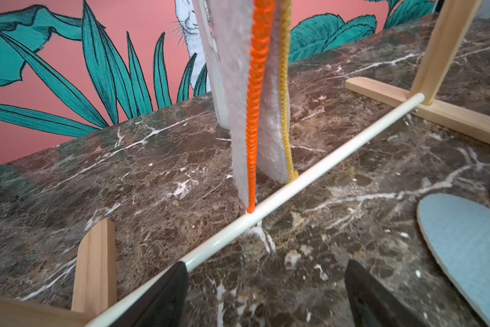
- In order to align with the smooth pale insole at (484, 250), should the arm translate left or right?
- Right, no doubt.
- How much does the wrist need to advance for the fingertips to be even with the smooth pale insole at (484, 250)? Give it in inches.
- Approx. 1.5 inches.
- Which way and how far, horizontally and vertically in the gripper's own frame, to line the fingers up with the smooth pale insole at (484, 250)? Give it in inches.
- You'd move 6.6 inches right and 1.3 inches down.
